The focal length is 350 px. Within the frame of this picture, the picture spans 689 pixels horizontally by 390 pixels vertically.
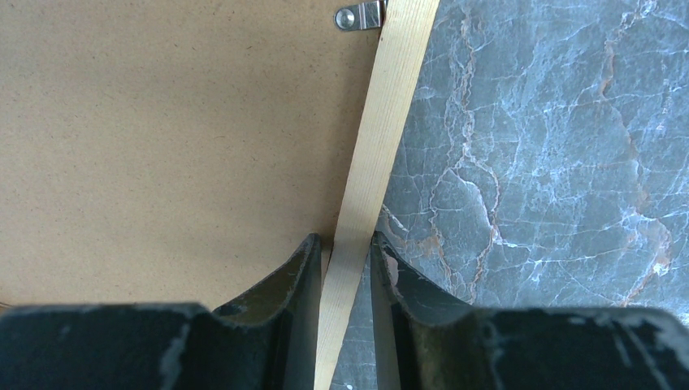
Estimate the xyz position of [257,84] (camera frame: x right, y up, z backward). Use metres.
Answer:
(-0.034, 0.042, -0.130)

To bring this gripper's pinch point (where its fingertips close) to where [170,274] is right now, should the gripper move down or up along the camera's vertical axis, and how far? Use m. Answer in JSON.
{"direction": "down", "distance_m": 0.021}

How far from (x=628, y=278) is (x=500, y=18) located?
0.120 meters

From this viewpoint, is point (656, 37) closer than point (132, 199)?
Yes

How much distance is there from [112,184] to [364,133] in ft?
0.388

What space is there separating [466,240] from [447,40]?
81 mm

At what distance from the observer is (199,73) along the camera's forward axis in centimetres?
13.2

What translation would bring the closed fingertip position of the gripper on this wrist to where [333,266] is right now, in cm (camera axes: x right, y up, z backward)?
(-0.5, -1.2, -0.3)

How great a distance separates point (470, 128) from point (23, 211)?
0.210 m

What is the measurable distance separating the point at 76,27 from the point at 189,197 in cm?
7.5

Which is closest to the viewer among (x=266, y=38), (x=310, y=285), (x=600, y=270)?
(x=310, y=285)

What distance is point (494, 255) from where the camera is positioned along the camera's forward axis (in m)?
0.152

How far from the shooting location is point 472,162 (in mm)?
138

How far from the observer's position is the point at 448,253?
15.6cm

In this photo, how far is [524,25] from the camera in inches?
4.58

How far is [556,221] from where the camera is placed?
142 mm

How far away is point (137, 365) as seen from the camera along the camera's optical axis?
31 millimetres

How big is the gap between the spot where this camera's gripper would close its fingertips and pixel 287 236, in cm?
2.7

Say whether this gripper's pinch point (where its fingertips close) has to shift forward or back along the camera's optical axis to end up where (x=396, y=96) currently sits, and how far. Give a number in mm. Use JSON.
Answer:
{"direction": "back", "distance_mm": 29}

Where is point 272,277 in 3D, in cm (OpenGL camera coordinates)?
(-2.1, -2.2, -9.6)

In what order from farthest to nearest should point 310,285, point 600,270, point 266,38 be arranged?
point 600,270 → point 266,38 → point 310,285

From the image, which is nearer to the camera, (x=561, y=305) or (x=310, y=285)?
(x=310, y=285)

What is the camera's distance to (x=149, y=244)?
0.169 metres

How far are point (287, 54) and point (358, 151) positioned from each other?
43 mm

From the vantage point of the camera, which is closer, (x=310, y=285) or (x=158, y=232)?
(x=310, y=285)

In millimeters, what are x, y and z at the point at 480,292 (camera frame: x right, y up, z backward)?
(60, -44, -161)

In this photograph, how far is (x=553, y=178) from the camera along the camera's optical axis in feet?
0.443
